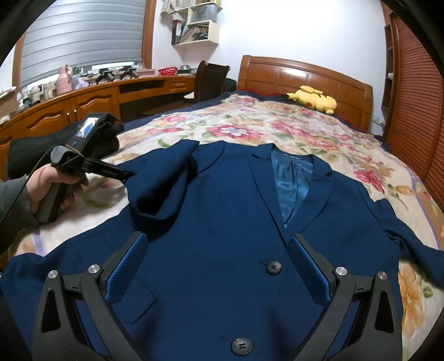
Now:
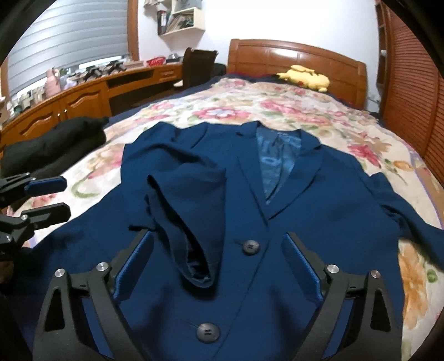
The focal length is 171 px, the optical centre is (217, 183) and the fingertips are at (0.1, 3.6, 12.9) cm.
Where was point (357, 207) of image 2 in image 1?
[363, 231]
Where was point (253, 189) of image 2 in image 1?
[271, 212]
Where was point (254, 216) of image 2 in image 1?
[274, 238]
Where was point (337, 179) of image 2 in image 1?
[346, 205]
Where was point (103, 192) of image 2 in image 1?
[118, 204]
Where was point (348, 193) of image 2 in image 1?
[356, 219]
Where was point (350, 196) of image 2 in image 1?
[357, 221]
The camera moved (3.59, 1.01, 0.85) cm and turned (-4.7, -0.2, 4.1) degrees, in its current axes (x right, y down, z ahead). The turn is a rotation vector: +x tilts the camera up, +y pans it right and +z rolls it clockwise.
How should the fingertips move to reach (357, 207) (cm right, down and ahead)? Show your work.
In image 1: (363, 231)
Lens distortion: too large to triangulate
Depth by eye ~ 19.4 cm
Right of the camera ~ 21.4 cm
Down from the camera ~ 3.5 cm
Offset = (right, down, depth) - fingertips = (21.4, 3.5, 19.4) - (0.1, 3.6, 12.9) = (21.3, -0.1, 6.5) cm
Between the fingers? no
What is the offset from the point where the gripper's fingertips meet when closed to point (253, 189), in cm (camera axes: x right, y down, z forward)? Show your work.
In image 1: (271, 212)
Lens distortion: too large to triangulate
Depth by eye ~ 24.7 cm
Right of the camera = (x - centre x) * depth / focal length = (253 - 217) * 24.7 / 171 = 5.2 cm
Down from the camera = (y - centre y) * depth / focal length = (189 - 183) * 24.7 / 171 = 0.9 cm
Offset = (right, down, depth) - fingertips = (5.2, 0.9, 24.7) - (0.1, 3.6, 12.9) = (5.1, -2.7, 11.8) cm
Between the fingers? no
